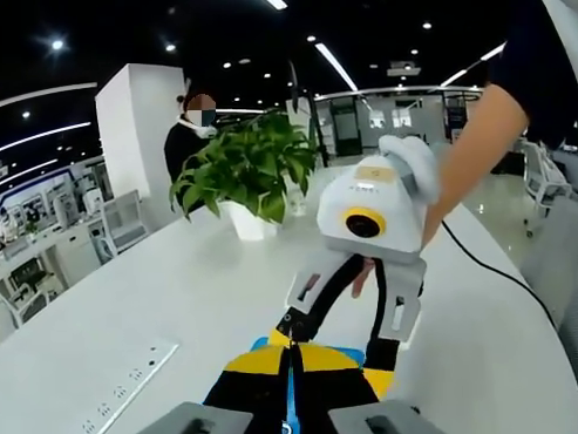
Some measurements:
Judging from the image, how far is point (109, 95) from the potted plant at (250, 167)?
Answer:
About 342.3 centimetres.
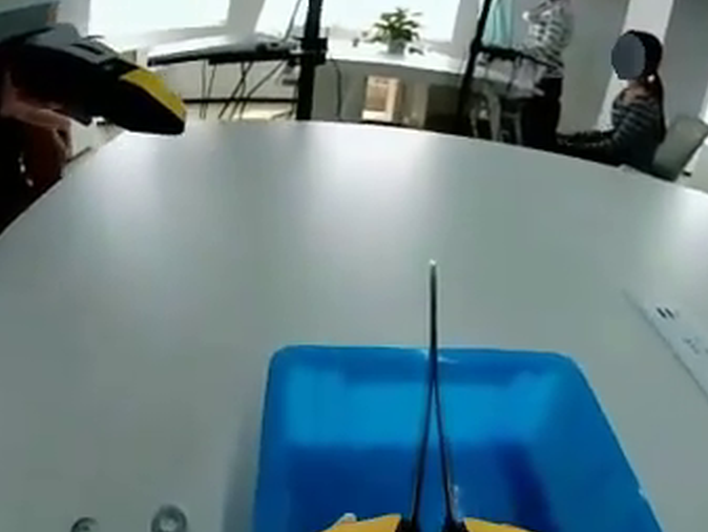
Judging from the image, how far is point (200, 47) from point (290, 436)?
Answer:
About 72.2 centimetres.
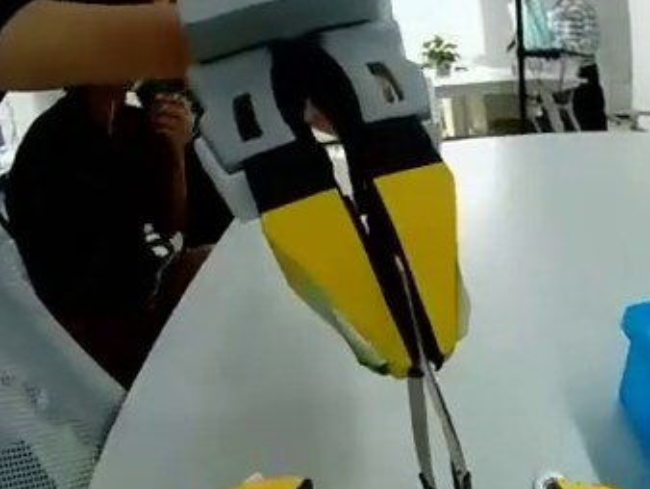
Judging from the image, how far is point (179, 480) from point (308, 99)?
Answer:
About 19.3 centimetres.
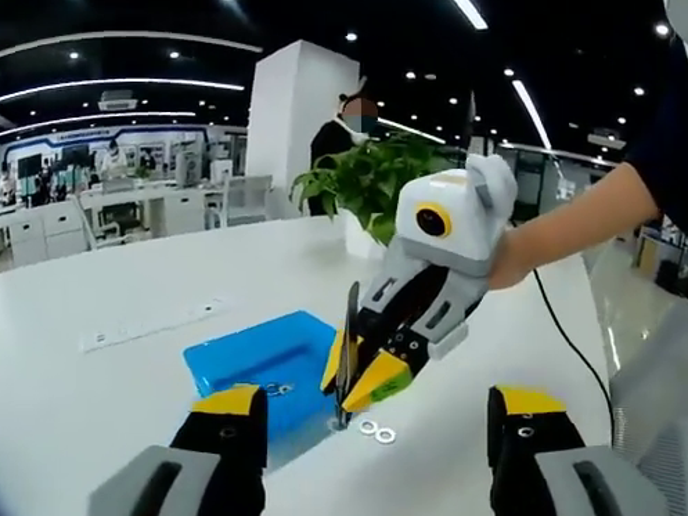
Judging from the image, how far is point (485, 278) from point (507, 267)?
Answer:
About 4.7 centimetres.
